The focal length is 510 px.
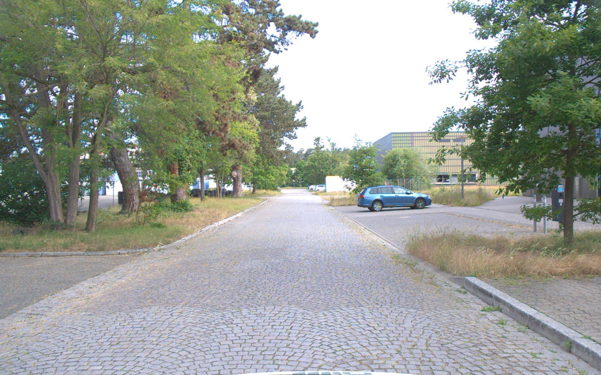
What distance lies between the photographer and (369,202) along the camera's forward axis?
30.4 metres

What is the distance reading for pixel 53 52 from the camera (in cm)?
1067

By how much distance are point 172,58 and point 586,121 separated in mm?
8176

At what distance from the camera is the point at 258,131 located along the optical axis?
44.7 meters

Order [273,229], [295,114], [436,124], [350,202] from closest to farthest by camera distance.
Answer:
[436,124], [273,229], [350,202], [295,114]

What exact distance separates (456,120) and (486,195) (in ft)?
89.0

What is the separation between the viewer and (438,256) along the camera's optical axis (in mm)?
9855

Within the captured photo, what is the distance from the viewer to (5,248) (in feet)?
40.6

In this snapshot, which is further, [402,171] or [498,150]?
[402,171]

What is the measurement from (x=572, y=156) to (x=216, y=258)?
25.1 ft

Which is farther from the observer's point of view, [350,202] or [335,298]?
[350,202]

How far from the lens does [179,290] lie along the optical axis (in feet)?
25.9

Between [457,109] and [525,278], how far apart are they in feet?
13.9

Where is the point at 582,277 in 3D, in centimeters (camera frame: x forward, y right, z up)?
(743, 407, -131)

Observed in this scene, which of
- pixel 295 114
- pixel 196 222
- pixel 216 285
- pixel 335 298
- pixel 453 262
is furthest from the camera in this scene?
pixel 295 114

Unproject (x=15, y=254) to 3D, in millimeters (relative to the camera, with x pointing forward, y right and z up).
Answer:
(12312, -7072, -1636)

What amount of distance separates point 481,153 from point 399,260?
2688 millimetres

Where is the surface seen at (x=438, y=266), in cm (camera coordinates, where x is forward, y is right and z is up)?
(987, 260, -152)

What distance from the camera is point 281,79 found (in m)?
56.0

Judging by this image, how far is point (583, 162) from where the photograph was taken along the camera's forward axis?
9386mm

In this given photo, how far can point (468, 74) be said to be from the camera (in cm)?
991

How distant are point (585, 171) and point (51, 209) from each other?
1465 centimetres

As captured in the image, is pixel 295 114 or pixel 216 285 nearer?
pixel 216 285
